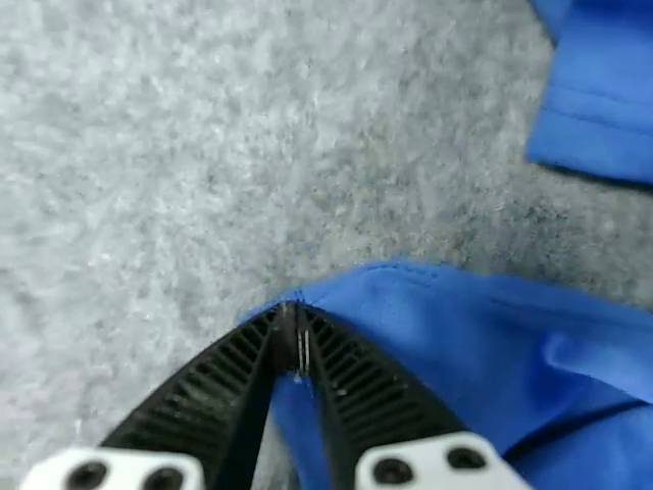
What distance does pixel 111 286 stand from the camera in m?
0.124

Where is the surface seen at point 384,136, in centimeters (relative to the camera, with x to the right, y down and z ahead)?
(1.9, -2.8, 12.3)

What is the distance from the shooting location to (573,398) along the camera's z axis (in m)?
0.130

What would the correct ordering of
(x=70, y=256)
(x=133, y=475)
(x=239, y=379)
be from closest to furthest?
(x=133, y=475) → (x=239, y=379) → (x=70, y=256)

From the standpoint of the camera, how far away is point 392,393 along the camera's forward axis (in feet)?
0.306

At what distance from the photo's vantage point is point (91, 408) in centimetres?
12.8

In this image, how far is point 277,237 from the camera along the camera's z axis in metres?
0.126

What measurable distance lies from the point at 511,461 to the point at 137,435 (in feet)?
0.352

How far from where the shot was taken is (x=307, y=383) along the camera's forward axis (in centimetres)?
12.0

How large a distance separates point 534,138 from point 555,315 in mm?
49

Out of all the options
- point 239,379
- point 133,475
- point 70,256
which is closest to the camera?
point 133,475

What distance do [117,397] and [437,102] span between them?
0.385 ft

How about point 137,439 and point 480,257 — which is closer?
point 137,439

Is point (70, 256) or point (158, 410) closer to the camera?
point (158, 410)

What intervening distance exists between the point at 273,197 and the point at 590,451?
0.116 m

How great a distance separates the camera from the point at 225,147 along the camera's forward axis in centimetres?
12.1

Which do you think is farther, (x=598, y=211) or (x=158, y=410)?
(x=598, y=211)

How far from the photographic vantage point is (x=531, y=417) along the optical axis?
0.130 metres

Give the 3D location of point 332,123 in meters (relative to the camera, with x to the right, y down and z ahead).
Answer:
(0.005, -0.031, 0.122)

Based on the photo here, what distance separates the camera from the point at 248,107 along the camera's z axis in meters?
0.119

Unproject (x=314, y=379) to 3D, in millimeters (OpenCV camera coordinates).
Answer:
(0, 33, 109)

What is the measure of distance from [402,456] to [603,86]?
0.358 feet

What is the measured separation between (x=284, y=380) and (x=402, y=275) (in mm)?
43
